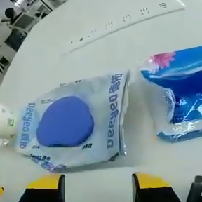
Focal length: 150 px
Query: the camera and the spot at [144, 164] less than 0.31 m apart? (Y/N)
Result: Y
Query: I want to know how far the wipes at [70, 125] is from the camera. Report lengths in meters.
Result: Around 0.186 m
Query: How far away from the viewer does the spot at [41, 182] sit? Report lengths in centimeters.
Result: Around 8.4 cm
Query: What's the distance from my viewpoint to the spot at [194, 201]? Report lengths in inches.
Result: Around 3.0 in
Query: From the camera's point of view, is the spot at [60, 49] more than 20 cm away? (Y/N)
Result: Y
